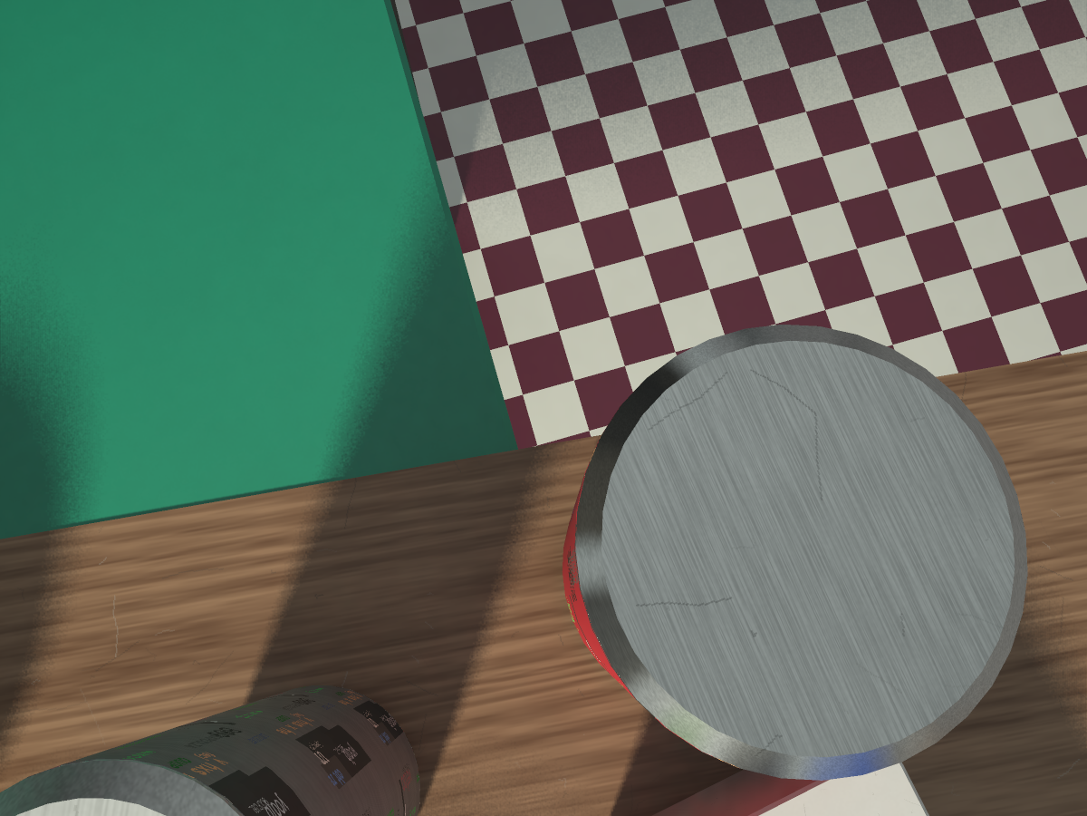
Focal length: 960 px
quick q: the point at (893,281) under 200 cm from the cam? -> yes
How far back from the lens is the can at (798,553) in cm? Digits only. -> 15.4
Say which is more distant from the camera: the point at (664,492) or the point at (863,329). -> point at (863,329)
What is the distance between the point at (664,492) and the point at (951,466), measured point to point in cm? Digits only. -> 4.7
